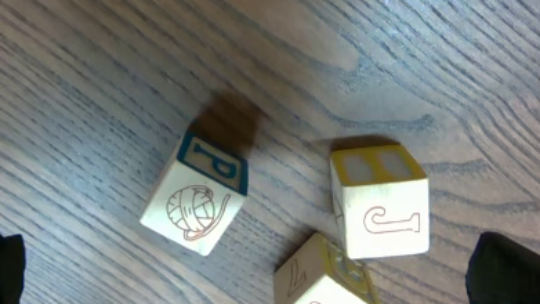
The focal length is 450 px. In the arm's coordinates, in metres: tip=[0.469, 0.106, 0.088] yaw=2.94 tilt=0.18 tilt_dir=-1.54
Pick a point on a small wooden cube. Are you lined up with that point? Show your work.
Small wooden cube: at (379, 176)
Where the gripper would land: (235, 118)
Offset right in the picture: about 0.052 m
Offset up in the picture: about -0.012 m
Picture right, in the arm's axes = (cos(yaw), sin(yaw)) = (cos(2.94), sin(2.94)) = (-0.980, 0.200)
Picture up, in the arm's axes = (-sin(yaw), cos(yaw)) = (-0.200, -0.980)
Move = offset right * picture right + offset up * picture up = 0.052 * (-0.980, 0.200) + (-0.012) * (-0.200, -0.980) = (-0.049, 0.022) m
Target = tip + move = (0.469, 0.106) + (-0.049, 0.022) = (0.420, 0.128) m
Length of the move = sqrt((-0.049)^2 + 0.022^2) = 0.054 m
Lined up (within 0.02 m)? 0.054 >= 0.02, so no
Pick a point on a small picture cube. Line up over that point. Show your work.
Small picture cube: at (200, 192)
Where the gripper would land: (235, 118)
Offset right in the picture: about -0.012 m
Offset up in the picture: about -0.018 m
Picture right, in the arm's axes = (cos(yaw), sin(yaw)) = (cos(2.94), sin(2.94)) = (-0.980, 0.200)
Picture up, in the arm's axes = (-sin(yaw), cos(yaw)) = (-0.200, -0.980)
Move = offset right * picture right + offset up * picture up = -0.012 * (-0.980, 0.200) + (-0.018) * (-0.200, -0.980) = (0.015, 0.015) m
Target = tip + move = (0.469, 0.106) + (0.015, 0.015) = (0.484, 0.121) m
Length of the move = sqrt(0.015^2 + 0.015^2) = 0.021 m
Lined up before moving (within 0.02 m)? 0.021 >= 0.02, so no
